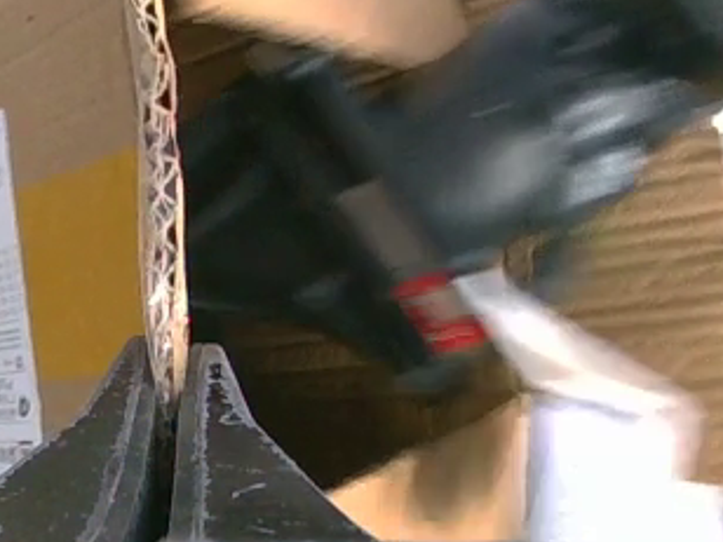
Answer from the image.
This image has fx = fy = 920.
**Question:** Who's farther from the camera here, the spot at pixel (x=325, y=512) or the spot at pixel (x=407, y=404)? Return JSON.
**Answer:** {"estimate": "spot at pixel (x=407, y=404)"}

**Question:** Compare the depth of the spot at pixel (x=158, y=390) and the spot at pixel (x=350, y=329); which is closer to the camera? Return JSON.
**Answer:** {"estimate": "spot at pixel (x=158, y=390)"}

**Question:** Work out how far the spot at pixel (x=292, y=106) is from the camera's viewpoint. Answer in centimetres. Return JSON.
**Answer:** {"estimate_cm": 23.9}

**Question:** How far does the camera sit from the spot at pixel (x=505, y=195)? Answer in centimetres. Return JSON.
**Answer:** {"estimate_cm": 23.6}

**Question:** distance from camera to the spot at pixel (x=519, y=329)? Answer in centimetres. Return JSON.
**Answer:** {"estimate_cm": 23.7}

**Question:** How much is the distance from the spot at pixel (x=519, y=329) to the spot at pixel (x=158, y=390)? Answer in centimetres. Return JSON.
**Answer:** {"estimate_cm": 13.6}

